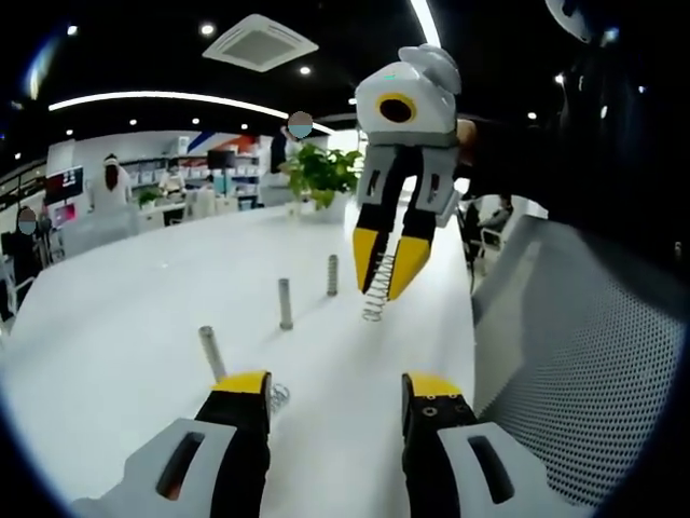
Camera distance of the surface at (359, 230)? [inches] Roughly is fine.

7

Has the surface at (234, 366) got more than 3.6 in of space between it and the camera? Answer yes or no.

Yes

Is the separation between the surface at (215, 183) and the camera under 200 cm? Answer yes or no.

No

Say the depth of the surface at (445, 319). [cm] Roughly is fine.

27

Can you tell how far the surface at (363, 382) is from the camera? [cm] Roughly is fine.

18

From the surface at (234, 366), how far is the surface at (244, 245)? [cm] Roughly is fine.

45

